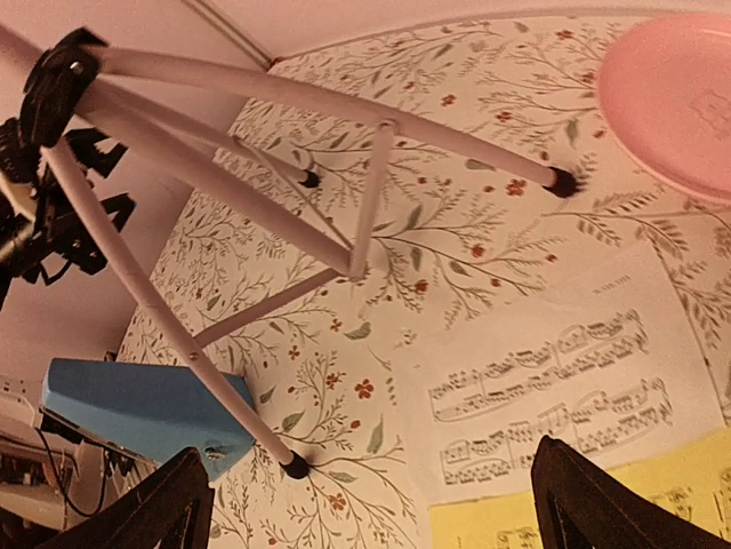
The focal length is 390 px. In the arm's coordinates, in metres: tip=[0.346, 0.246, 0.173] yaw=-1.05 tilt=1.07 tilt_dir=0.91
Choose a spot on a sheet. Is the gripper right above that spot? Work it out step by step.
Sheet: pixel (592, 365)
Where the gripper would land: (522, 458)
Gap right in the picture ≈ 0.053 m
Gap up in the picture ≈ 0.049 m
Picture right, in the arm's axes = (cos(yaw), sin(yaw)) = (cos(-1.05), sin(-1.05)) = (0.498, -0.867)
Picture up, in the arm's axes = (-sin(yaw), cos(yaw)) = (0.867, 0.498)
Move = gap right * picture right + gap up * picture up = 0.053 * (0.498, -0.867) + 0.049 * (0.867, 0.498) = (0.069, -0.022) m
Goal = tip + move = (0.346, 0.246) + (0.069, -0.022) = (0.415, 0.224) m
Length of the move = sqrt(0.069^2 + (-0.022)^2) = 0.072 m
Lined up (within 0.02 m)? 0.072 >= 0.02, so no
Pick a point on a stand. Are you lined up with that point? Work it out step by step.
Stand: pixel (128, 117)
Where the gripper would land: (522, 458)
Gap right in the picture ≈ -0.083 m
Gap up in the picture ≈ 0.138 m
Picture right, in the arm's axes = (cos(yaw), sin(yaw)) = (cos(-1.05), sin(-1.05)) = (0.498, -0.867)
Picture up, in the arm's axes = (-sin(yaw), cos(yaw)) = (0.867, 0.498)
Move = gap right * picture right + gap up * picture up = -0.083 * (0.498, -0.867) + 0.138 * (0.867, 0.498) = (0.078, 0.141) m
Goal = tip + move = (0.346, 0.246) + (0.078, 0.141) = (0.424, 0.387) m
Length of the move = sqrt(0.078^2 + 0.141^2) = 0.161 m
Lined up (within 0.02 m)? 0.161 >= 0.02, so no
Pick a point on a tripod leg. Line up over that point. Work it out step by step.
Tripod leg: pixel (62, 160)
Where the gripper would land: (522, 458)
Gap right in the picture ≈ -0.101 m
Gap up in the picture ≈ 0.110 m
Picture right, in the arm's axes = (cos(yaw), sin(yaw)) = (cos(-1.05), sin(-1.05)) = (0.498, -0.867)
Picture up, in the arm's axes = (-sin(yaw), cos(yaw)) = (0.867, 0.498)
Move = gap right * picture right + gap up * picture up = -0.101 * (0.498, -0.867) + 0.110 * (0.867, 0.498) = (0.045, 0.142) m
Goal = tip + move = (0.346, 0.246) + (0.045, 0.142) = (0.391, 0.388) m
Length of the move = sqrt(0.045^2 + 0.142^2) = 0.149 m
Lined up before moving (within 0.02 m)? 0.149 >= 0.02, so no
